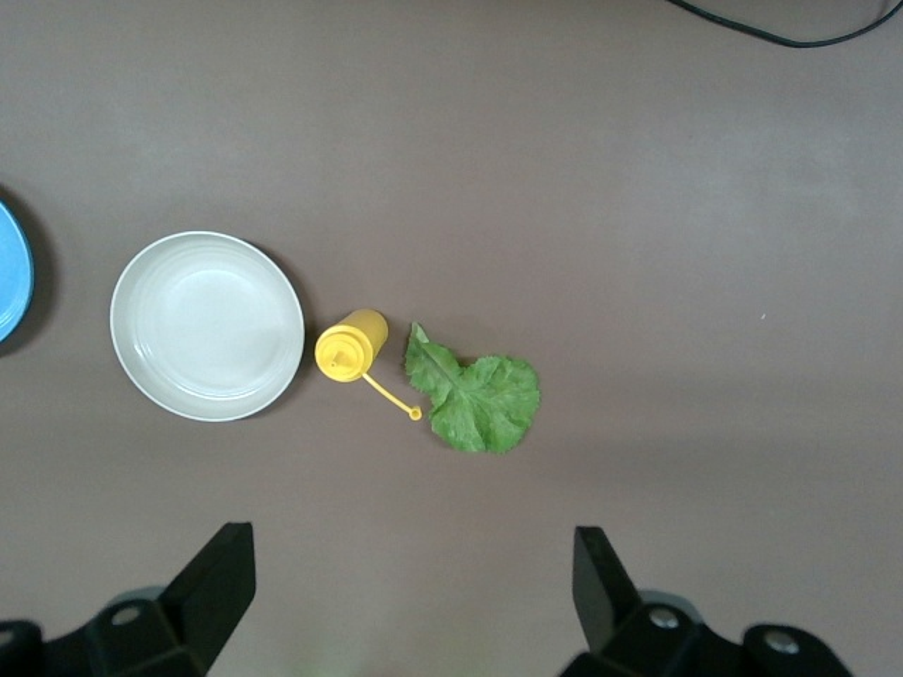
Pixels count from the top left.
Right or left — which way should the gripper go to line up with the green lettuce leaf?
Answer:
right
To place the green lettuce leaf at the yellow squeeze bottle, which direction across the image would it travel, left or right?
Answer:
left
